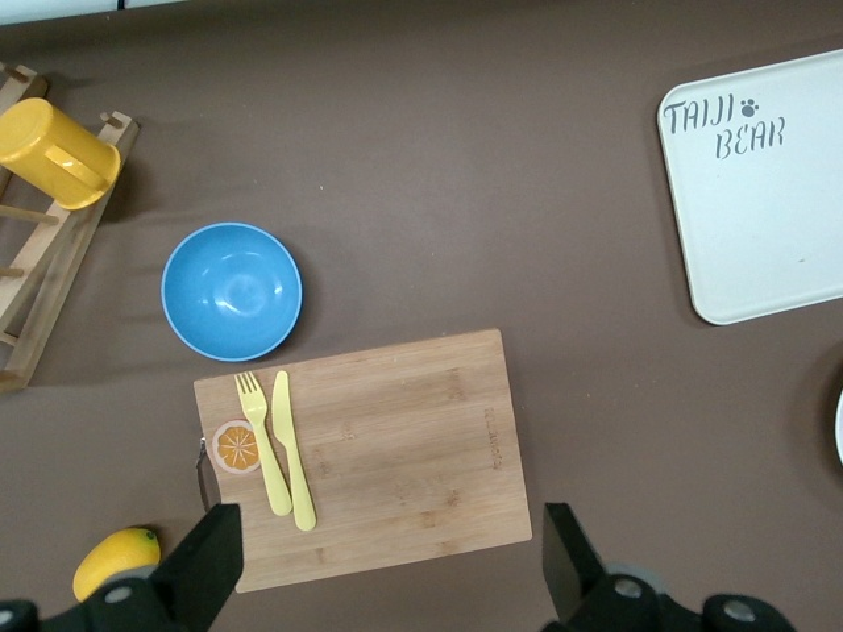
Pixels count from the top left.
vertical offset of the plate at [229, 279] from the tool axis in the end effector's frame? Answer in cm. Up by 7.4 cm
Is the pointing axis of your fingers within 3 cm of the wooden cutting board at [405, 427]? No
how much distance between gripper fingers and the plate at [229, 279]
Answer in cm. 42.6 cm
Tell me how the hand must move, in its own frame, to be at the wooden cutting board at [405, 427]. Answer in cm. Left by 1.3 cm, down by 8.4 cm and forward by 37.5 cm
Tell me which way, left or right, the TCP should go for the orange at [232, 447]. Left
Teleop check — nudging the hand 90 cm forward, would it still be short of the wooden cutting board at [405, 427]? No
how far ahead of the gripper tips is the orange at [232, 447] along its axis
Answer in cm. 36.3 cm
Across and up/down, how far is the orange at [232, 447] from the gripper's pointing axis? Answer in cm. Left by 19.4 cm and down by 10.2 cm
